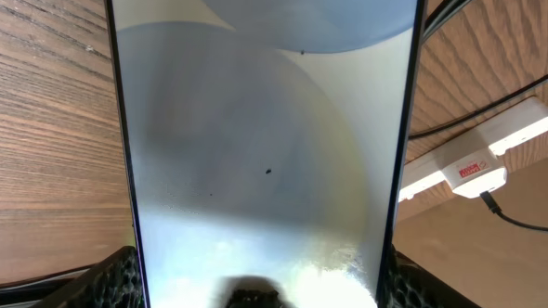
[INFO] the spot at column 66, row 229 depth value: 238 millimetres
[INFO] distance between the spot at column 21, row 55 and the spot at column 342, row 16: 116 millimetres
[INFO] the spot at column 66, row 229 to the spot at column 411, row 218 straight line: 692 millimetres
[INFO] lens-to-spot at column 282, row 9 distance: 62 millimetres
